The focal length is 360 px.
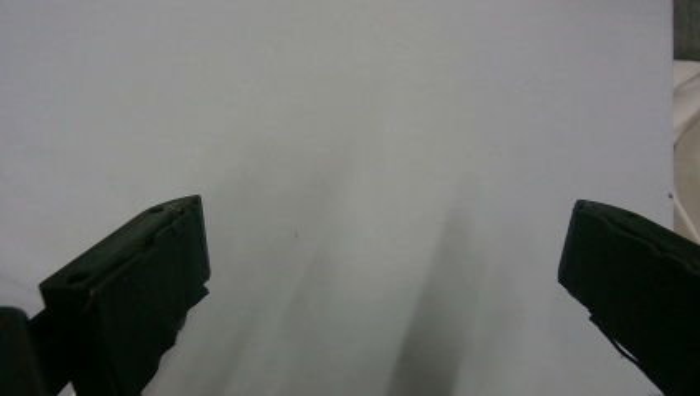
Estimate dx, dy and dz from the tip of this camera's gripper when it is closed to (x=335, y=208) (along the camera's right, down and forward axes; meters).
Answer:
(-0.016, -0.003, 0.039)

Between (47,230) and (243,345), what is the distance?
0.298 ft

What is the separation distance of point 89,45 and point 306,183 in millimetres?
137

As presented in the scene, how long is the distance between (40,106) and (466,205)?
19.9cm

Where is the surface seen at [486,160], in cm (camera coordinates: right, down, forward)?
(6.4, -1.8, 16.8)

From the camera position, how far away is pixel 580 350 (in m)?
0.134

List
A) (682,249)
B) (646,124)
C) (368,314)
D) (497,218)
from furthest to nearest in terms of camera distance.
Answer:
1. (646,124)
2. (497,218)
3. (368,314)
4. (682,249)

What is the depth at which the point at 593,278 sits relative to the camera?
0.079 meters

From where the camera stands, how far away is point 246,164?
159mm

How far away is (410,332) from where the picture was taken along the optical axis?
0.132m

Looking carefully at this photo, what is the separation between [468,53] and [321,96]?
0.088 metres

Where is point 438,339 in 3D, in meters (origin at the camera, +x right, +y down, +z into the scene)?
(0.033, 0.052, 0.132)

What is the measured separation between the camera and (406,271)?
5.62 inches

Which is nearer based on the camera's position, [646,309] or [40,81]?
[646,309]

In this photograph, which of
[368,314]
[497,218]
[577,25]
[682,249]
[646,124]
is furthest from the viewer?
[577,25]

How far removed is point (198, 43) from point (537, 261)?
0.640ft

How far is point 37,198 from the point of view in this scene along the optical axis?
144 mm

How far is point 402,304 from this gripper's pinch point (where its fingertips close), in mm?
42

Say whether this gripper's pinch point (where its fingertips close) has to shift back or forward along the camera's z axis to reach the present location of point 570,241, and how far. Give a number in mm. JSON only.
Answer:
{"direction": "back", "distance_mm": 29}

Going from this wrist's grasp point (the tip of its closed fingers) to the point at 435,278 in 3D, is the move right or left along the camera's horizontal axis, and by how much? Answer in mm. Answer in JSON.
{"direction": "right", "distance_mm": 24}

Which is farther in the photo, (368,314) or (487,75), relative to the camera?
(487,75)

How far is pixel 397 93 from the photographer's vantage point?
0.183 metres

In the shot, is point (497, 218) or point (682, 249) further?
point (497, 218)

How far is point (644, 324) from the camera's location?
6.8 cm

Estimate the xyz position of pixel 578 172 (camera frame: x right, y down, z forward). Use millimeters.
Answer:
(107, -12, 167)

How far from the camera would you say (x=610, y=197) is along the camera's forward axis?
6.39 inches

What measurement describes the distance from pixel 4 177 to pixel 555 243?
0.232 m
